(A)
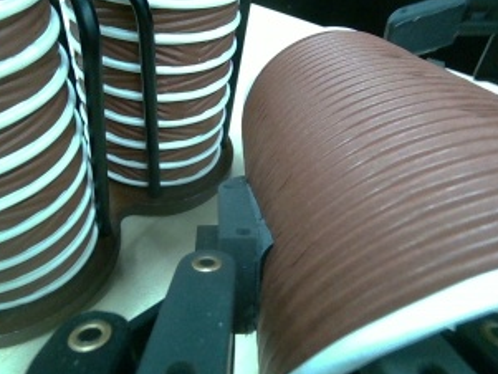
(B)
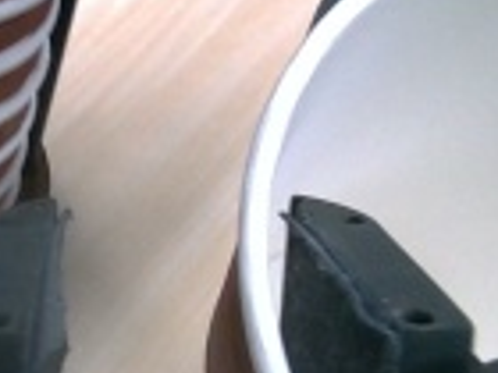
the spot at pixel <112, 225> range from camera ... 9.3 inches.
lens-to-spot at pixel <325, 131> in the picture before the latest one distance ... 3.4 inches.
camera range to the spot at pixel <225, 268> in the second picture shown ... 9.5 inches.
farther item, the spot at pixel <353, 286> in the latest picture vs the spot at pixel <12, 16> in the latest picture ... The spot at pixel <12, 16> in the latest picture.
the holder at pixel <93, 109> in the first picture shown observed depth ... 5.2 inches.
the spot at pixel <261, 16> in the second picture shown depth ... 13.9 inches.
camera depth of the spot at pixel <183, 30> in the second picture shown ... 12.8 inches.
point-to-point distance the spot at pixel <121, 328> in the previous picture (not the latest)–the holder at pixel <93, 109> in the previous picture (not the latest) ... 3.9 inches.
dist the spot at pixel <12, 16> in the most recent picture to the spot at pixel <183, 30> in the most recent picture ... 7.2 inches.
